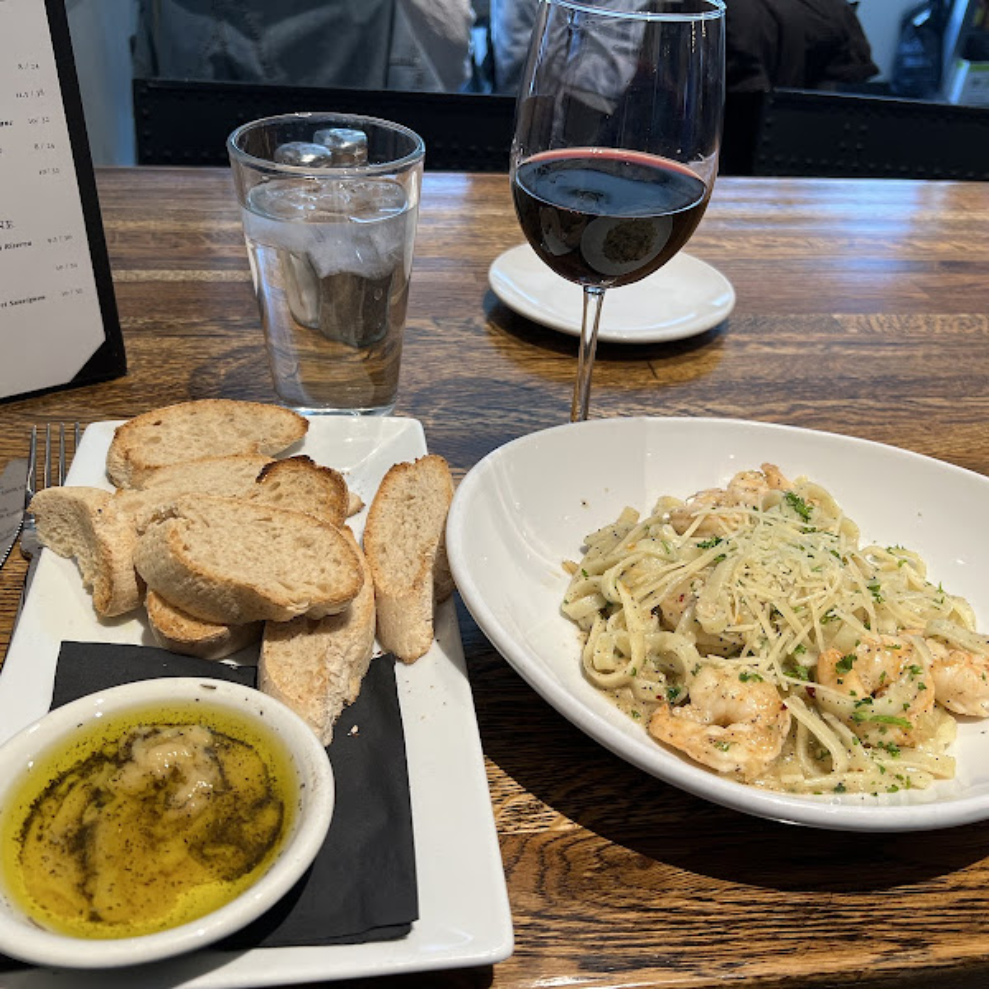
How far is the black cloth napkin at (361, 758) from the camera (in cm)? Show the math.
Endpoints: (50, 707), (399, 707)
Physical span ≈ 10.7 cm
Span in the image = 399 − 50 = 349 px
Focal length ≈ 1040 px
Depth = focal length × physical span / span in the image = 1040 × 10.7 / 349 = 31.9 cm
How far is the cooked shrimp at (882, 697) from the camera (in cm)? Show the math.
Endpoints: (815, 691), (935, 691)
Physical span ≈ 4.3 cm
Span in the image = 935 − 815 = 120 px
Depth = focal length × physical span / span in the image = 1040 × 4.3 / 120 = 37.3 cm
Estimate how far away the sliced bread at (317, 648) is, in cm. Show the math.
Endpoints: (364, 557), (259, 690)
Physical span ≈ 5.8 cm
Span in the image = √((364 − 259)² + (690 − 557)²) = 169 px
Depth = focal length × physical span / span in the image = 1040 × 5.8 / 169 = 35.7 cm
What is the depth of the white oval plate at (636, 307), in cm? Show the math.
Endpoints: (489, 286), (736, 300)
Physical span ≈ 16.0 cm
Span in the image = √((736 − 489)² + (300 − 286)²) = 247 px
Depth = focal length × physical span / span in the image = 1040 × 16.0 / 247 = 67.4 cm
